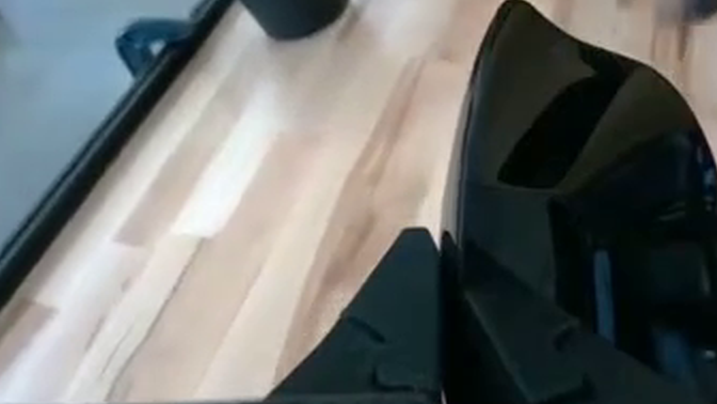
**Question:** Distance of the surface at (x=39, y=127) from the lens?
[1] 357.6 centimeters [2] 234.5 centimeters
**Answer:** 2

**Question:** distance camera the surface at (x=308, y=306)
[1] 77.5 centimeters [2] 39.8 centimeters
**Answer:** 2

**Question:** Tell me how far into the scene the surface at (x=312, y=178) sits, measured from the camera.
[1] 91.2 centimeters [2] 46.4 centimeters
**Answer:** 2

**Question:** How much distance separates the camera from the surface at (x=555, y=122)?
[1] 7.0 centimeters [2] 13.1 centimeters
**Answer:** 2

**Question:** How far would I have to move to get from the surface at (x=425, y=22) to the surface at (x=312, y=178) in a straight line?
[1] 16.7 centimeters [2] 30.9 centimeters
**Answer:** 1

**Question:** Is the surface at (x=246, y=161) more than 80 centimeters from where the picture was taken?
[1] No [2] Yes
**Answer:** 1

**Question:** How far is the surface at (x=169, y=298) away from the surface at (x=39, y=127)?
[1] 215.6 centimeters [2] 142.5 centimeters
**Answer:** 1

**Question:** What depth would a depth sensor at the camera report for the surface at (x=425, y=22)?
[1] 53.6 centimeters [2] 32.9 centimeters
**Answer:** 1

